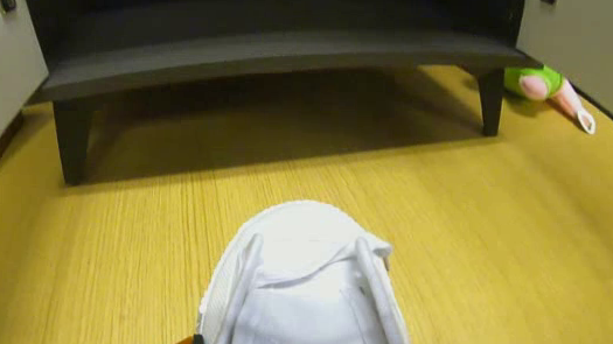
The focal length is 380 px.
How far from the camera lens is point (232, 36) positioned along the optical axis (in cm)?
30.4

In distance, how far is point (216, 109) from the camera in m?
0.43

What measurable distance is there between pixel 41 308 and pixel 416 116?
440 millimetres

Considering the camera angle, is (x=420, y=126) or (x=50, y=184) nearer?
(x=50, y=184)

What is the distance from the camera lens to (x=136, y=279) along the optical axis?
0.792 ft

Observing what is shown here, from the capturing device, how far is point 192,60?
10.23 inches

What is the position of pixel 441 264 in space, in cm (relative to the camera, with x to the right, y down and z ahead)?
(10.6, 7.7, 26.6)

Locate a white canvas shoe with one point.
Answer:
[306,316]

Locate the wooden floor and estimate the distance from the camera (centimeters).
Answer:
[530,223], 30.1 centimeters

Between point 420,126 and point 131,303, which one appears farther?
point 420,126

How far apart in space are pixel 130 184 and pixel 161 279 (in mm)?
123

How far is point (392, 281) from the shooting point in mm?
251

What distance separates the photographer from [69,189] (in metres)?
0.31

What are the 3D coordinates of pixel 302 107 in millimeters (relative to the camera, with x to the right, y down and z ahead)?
(-2, -86, 436)

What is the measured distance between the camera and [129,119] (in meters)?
0.41

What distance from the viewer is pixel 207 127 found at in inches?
15.68

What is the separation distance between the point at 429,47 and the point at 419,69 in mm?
251

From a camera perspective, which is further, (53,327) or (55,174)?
(55,174)

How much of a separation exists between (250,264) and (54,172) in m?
0.29
